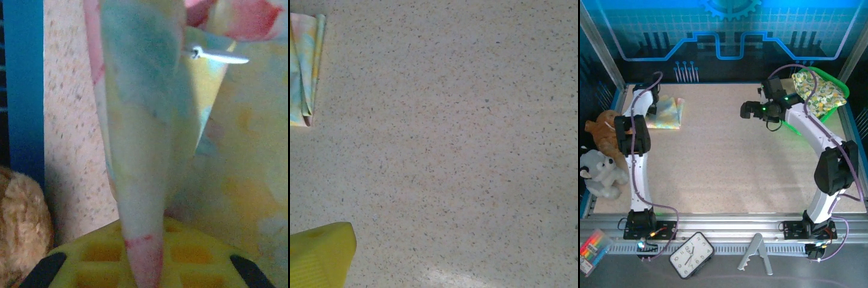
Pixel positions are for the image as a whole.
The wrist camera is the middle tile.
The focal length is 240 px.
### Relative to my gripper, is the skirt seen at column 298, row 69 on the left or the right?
Left

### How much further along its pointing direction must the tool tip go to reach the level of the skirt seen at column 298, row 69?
0.308 m

